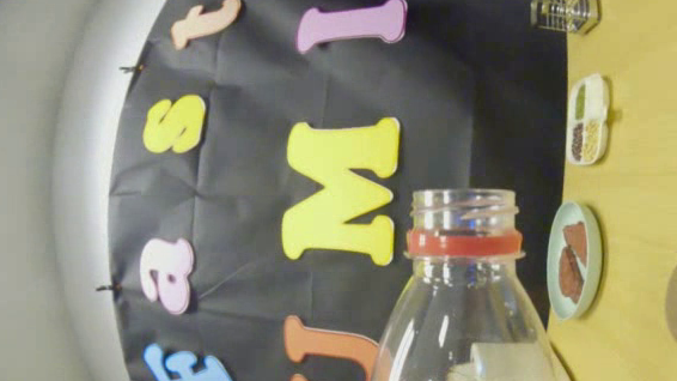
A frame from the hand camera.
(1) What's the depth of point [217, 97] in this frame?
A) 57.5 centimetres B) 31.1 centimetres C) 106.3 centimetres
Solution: C) 106.3 centimetres
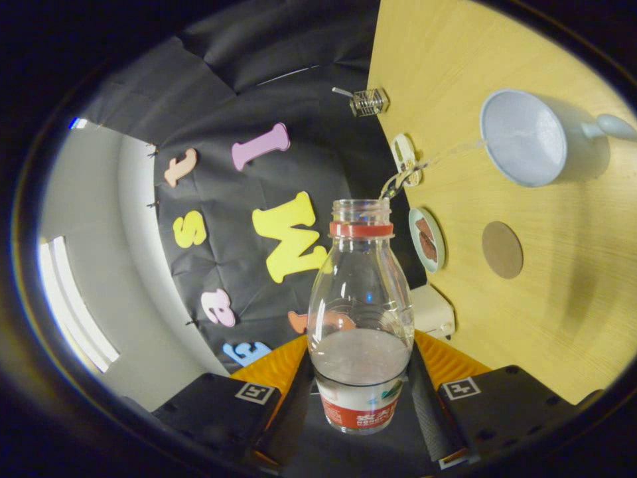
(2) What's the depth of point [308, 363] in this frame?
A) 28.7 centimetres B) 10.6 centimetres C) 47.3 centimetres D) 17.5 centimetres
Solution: B) 10.6 centimetres
